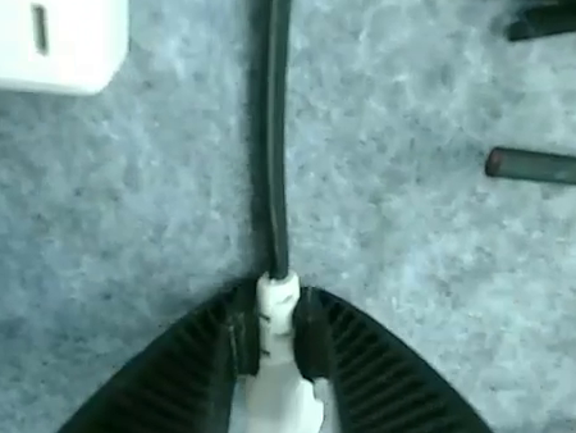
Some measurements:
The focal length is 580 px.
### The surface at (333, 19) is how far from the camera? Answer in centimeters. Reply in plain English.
The estimated depth of the surface at (333, 19) from the camera is 9.4 cm.

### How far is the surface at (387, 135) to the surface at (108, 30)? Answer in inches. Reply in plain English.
Measured point to point, the surface at (387, 135) and the surface at (108, 30) are 1.9 in apart.

